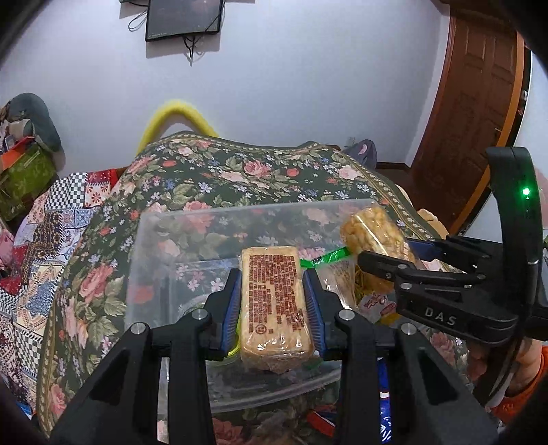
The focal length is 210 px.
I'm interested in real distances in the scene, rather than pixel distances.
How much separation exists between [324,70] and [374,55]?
1.503 ft

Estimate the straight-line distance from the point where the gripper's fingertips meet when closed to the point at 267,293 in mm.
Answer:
23

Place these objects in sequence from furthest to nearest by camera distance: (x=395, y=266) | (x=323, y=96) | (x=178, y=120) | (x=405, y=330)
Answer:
(x=323, y=96)
(x=178, y=120)
(x=395, y=266)
(x=405, y=330)

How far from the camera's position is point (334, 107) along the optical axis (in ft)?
4.239

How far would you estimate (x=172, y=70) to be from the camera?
32.53 inches

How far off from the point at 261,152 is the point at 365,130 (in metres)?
1.366

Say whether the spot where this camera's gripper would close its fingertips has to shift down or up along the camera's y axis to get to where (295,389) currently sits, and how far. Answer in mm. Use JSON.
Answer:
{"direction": "down", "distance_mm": 110}

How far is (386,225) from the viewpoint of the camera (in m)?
0.172

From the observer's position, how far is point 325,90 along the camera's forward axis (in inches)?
46.44

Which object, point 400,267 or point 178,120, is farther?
point 178,120

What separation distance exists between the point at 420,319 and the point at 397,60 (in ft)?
6.063

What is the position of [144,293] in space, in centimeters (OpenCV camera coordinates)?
(-9.4, 5.2, 12.5)

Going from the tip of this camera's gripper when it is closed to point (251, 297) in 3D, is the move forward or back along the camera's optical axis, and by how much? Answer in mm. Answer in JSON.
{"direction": "back", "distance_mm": 25}

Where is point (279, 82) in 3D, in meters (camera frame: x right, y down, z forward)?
(0.030, -0.839, 1.074)

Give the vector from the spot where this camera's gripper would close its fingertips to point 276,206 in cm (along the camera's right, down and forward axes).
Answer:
(0.2, -4.9, 6.6)

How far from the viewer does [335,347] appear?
6.6 centimetres

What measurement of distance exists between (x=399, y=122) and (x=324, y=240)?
1.889 metres

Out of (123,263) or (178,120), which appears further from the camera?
(178,120)

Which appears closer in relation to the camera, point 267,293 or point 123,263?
point 267,293

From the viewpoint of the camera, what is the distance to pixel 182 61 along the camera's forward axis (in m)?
0.814

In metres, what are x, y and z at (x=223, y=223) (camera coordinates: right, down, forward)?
(-0.048, 0.002, 0.191)

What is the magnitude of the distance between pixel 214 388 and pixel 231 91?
1287mm

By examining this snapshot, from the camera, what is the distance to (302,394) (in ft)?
0.443

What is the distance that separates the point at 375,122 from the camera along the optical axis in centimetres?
145.3

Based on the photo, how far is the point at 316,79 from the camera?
43.70 inches

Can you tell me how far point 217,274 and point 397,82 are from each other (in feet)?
6.123

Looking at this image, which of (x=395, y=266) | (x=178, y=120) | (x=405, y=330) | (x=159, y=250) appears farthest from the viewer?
(x=178, y=120)
